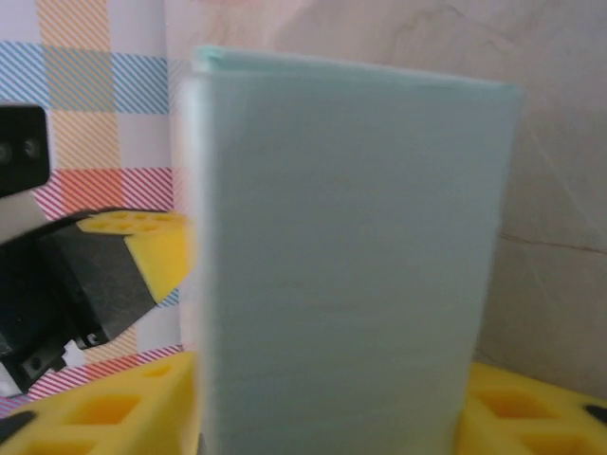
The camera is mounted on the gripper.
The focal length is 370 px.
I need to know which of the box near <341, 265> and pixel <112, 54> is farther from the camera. Pixel <112, 54> lies farther out.
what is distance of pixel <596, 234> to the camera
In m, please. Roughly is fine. I'd say 0.07 meters.
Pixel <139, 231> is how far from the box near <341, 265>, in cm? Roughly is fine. It comes to 15 centimeters.
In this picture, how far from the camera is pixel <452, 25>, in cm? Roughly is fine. 10 centimeters or so.
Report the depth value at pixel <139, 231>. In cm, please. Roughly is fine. Pixel <139, 231> sits about 18 centimeters away.
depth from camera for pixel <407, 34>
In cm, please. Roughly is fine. Close to 11 centimeters.
